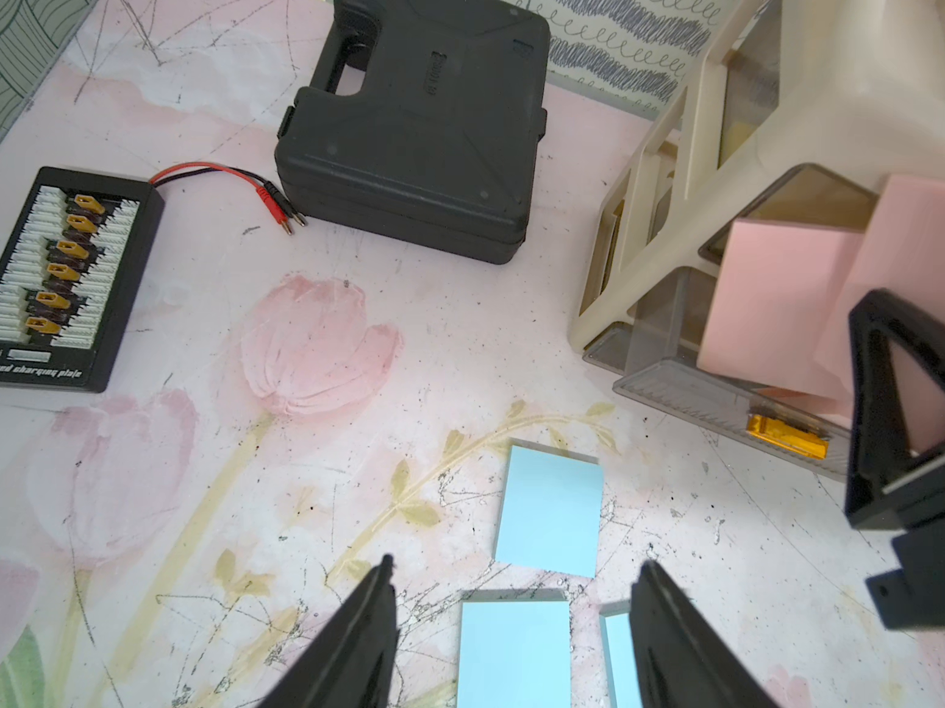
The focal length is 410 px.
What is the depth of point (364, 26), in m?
0.348
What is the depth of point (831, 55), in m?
0.143
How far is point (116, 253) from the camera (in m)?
0.279
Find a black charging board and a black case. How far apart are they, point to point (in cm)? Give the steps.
Black charging board: at (74, 354), depth: about 25.6 cm
Black case: at (407, 161), depth: about 30.2 cm
Offset across the image: about 23.7 cm
Depth offset = 30.2 - 25.6 = 4.6 cm
Straight-line distance = sqrt(offset across the image^2 + depth offset^2) = sqrt(23.7^2 + 4.6^2) = 24.1 cm
